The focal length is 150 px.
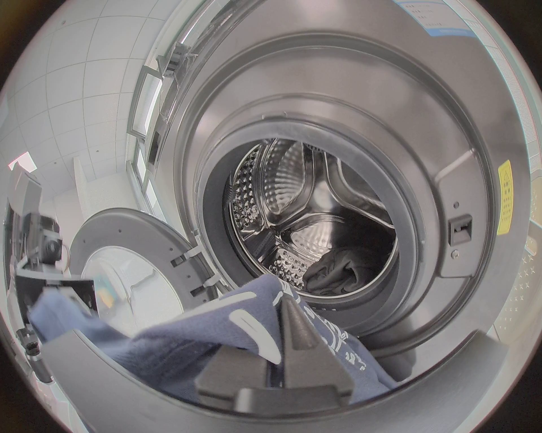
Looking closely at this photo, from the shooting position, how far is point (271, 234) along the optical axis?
1.708 ft

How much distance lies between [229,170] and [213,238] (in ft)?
0.430

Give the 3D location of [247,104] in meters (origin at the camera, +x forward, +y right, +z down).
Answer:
(0.122, -0.024, -0.111)

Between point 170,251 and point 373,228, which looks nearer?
point 170,251

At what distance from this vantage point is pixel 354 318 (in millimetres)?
172

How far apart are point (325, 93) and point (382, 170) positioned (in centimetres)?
7.1

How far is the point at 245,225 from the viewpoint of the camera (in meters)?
0.500

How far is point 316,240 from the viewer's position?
48.4cm

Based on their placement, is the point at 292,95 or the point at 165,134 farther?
the point at 165,134

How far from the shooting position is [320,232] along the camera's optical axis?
0.462 metres

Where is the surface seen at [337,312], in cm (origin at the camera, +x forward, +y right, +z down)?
(21.1, 11.3, 16.5)

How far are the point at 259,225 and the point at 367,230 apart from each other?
359mm

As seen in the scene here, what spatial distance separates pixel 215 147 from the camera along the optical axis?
161mm

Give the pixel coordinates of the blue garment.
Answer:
(226, 332)

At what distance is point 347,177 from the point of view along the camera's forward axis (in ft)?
1.143

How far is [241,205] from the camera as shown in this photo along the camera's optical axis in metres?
0.484

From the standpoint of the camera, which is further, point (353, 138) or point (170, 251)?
point (170, 251)

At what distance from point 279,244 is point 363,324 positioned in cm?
42.4
